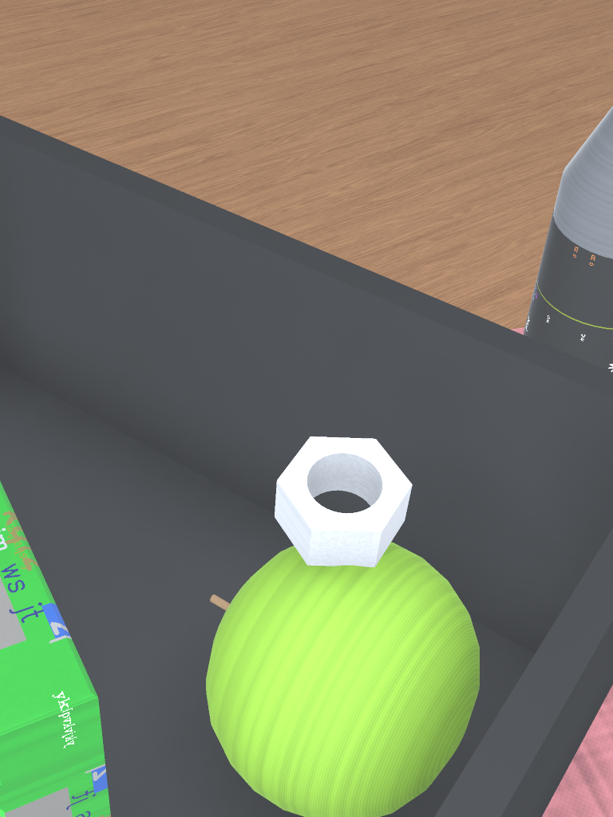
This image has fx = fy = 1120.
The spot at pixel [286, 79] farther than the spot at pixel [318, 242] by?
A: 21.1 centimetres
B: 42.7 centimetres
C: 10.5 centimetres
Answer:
B
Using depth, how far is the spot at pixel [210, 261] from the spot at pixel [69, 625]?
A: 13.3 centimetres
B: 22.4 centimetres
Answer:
A
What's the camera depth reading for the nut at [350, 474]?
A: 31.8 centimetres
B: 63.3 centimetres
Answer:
A
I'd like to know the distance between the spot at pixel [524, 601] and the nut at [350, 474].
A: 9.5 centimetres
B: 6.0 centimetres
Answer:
A
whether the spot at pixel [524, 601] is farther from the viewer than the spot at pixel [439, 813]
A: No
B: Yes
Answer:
B
